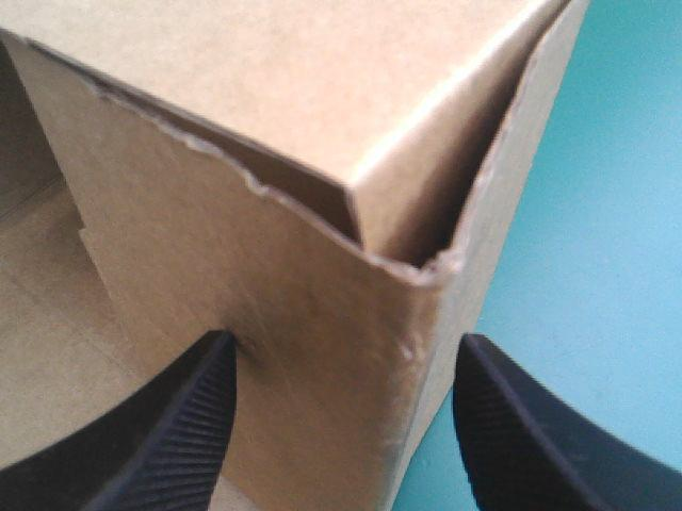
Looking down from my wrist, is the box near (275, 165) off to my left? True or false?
True
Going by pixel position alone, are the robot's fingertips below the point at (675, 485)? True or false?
False
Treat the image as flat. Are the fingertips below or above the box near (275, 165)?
Below
